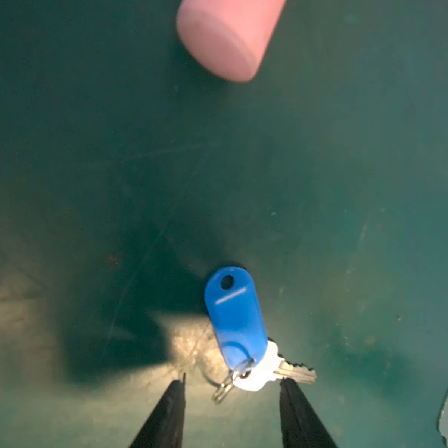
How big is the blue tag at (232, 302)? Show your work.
True size ≈ 3.8 cm
Edges: (223, 268), (247, 359)
Size in the image = √((247 - 223)² + (359 - 268)²) = 94 px
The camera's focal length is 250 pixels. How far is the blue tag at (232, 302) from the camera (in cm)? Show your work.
Distance from the camera = focal length · true size / size in the image = 250 · 3.8 / 94 = 10.1 cm
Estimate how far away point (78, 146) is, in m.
0.077
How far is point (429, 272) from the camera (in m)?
0.156
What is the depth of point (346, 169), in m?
0.115
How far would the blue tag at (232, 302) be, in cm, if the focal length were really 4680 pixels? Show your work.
Distance from the camera = focal length · true size / size in the image = 4680 · 3.8 / 94 = 189.2 cm
